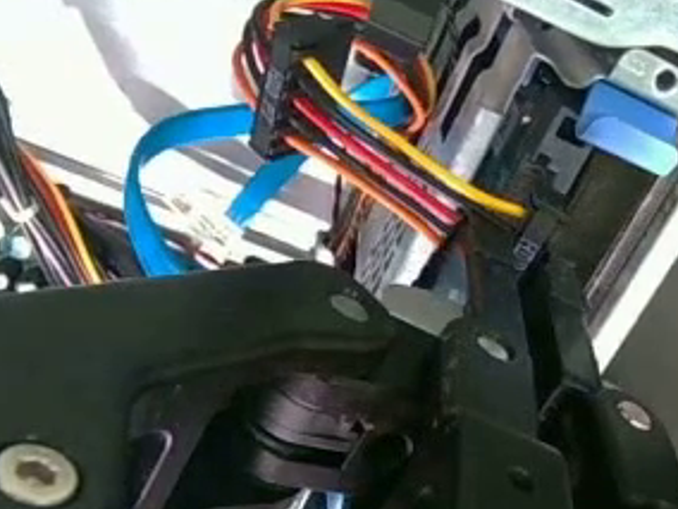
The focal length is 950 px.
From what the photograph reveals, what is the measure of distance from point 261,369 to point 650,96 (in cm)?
8.4

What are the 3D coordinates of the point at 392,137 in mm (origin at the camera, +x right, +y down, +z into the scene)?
(10, -20, 165)

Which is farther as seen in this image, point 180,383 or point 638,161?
point 638,161

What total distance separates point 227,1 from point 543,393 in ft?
0.683

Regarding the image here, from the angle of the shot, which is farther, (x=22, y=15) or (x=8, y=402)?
(x=22, y=15)

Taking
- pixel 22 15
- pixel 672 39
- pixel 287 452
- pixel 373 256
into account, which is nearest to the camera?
pixel 287 452

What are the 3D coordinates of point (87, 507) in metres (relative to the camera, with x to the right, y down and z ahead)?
(-0.019, 0.019, 0.073)

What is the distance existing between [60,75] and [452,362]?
0.773 feet

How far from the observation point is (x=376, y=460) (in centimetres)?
11.8

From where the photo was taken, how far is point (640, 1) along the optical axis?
0.440 feet

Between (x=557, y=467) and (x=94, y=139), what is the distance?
0.846ft

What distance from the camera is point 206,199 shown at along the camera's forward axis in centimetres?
32.7

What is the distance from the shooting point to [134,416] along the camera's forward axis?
0.086 metres

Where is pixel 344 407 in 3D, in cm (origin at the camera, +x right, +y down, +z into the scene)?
(0.1, 1.9, 11.4)

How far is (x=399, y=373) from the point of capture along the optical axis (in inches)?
4.72

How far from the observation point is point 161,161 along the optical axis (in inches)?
12.70

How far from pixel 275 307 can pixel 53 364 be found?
3.0 cm

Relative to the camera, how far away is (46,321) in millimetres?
90

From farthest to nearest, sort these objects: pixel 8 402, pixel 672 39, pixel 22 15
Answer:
pixel 22 15 > pixel 672 39 > pixel 8 402

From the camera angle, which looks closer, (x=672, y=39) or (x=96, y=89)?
(x=672, y=39)

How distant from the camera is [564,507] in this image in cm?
9.0

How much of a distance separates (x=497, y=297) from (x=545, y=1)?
4.3 centimetres

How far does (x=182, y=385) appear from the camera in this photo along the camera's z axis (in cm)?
9.4
